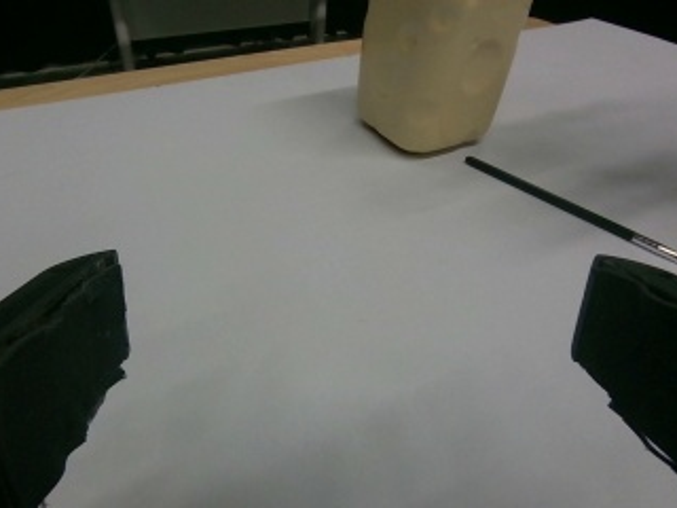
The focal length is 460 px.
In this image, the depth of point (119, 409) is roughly 6.8 in.
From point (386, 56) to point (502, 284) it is 6.7 in.
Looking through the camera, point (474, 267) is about 9.9 in away.
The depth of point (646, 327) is 3.1 in.
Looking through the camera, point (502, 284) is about 9.6 in away.
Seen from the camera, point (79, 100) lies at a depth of 14.2 in.
